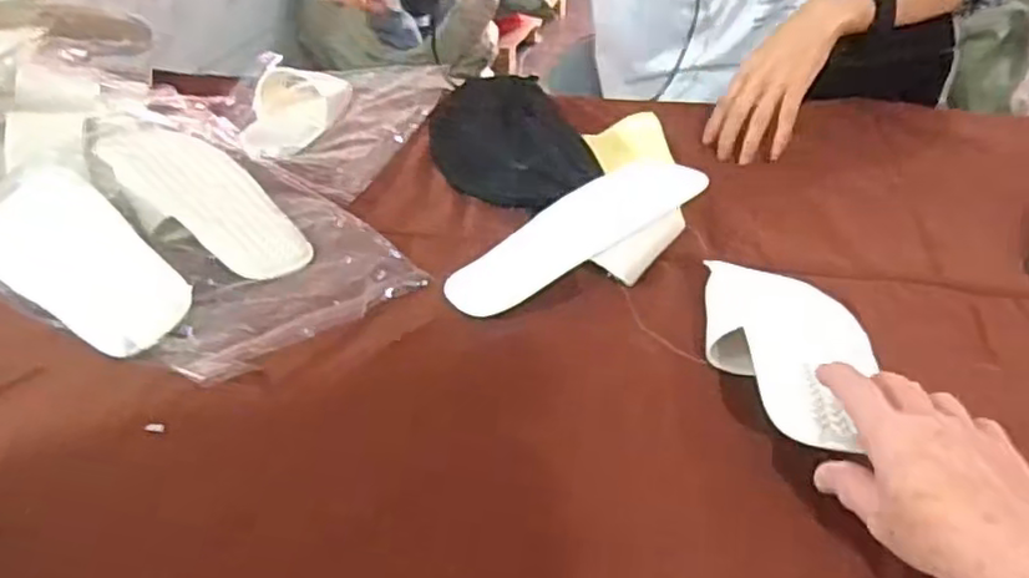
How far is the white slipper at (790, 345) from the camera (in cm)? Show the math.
Edges: (705, 261), (860, 452)
True span across the line of sight ≈ 16.5 cm
Span in pixels = √((860 − 705)² + (452 − 261)²) = 246 px
Focal length ≈ 790 px
Distance = focal length × true span / span in pixels = 790 × 16.5 / 246 = 53.0 cm
